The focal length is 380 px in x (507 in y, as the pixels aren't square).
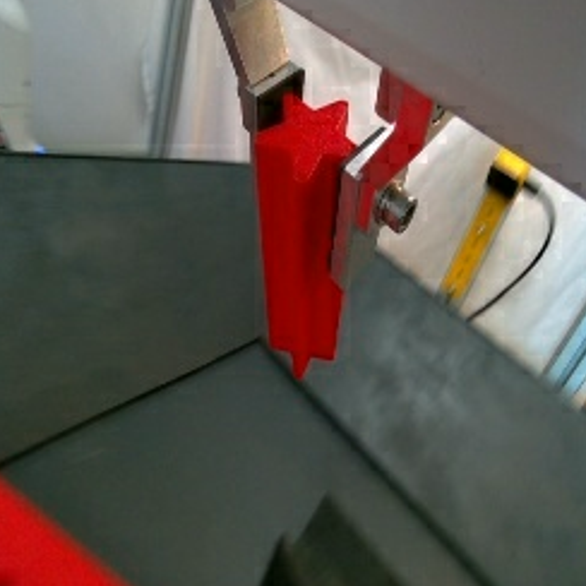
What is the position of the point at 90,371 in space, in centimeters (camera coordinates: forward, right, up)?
(38.3, -21.1, -6.1)

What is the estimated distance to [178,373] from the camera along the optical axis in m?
0.466

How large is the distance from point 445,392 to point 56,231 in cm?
48.9

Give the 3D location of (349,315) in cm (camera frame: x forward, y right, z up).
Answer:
(57.1, 8.5, -2.6)

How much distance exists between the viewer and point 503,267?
0.596 metres

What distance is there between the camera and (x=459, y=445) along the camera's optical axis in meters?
0.484

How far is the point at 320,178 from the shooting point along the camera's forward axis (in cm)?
12.4

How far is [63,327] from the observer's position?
369 millimetres

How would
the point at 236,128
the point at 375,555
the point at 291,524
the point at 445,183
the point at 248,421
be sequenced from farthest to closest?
the point at 236,128 → the point at 445,183 → the point at 248,421 → the point at 291,524 → the point at 375,555

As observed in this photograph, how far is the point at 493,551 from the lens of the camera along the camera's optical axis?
43.8cm

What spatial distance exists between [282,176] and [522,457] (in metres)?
0.483

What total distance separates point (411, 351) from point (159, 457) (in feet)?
1.144

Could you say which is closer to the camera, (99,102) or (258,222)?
(258,222)

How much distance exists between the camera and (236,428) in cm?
45.4

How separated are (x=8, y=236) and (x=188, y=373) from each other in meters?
0.224

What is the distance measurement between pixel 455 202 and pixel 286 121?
0.533 meters

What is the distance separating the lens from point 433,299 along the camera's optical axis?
0.561m

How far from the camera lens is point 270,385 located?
53.2 cm

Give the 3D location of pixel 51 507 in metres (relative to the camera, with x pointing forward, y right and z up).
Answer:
(0.315, -0.208, -0.139)

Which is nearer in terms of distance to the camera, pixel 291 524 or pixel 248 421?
pixel 291 524

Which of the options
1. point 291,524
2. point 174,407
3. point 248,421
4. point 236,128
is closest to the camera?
point 291,524

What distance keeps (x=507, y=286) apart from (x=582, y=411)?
6.56 inches
